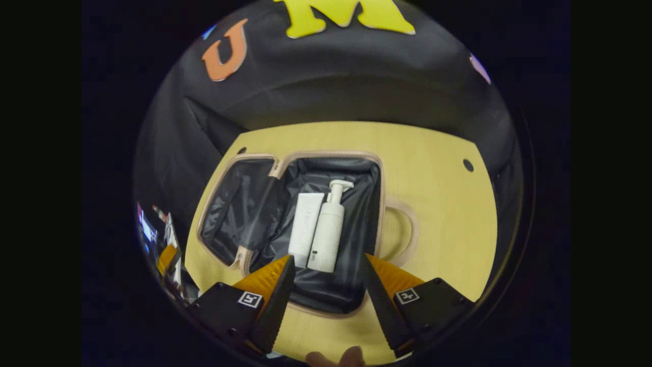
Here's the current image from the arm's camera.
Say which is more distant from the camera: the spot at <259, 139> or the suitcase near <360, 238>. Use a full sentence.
Of the spot at <259, 139> and the suitcase near <360, 238>, the camera is farther from the spot at <259, 139>.
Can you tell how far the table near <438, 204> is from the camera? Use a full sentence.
The table near <438, 204> has a depth from the camera of 11.7 in.
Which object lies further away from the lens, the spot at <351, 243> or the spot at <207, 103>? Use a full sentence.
Depth comparison of the spot at <351, 243> and the spot at <207, 103>: the farther is the spot at <207, 103>.
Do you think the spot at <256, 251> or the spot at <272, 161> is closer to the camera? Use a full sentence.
Of the spot at <256, 251> and the spot at <272, 161>, the camera is closer to the spot at <256, 251>.
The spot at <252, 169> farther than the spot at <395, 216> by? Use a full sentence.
The front-to-back separation from the spot at <395, 216> back to the spot at <252, 169> is 4.5 in.
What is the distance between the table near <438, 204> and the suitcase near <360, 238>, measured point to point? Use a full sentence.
The segment joining the table near <438, 204> and the suitcase near <360, 238> has a length of 8.0 in.
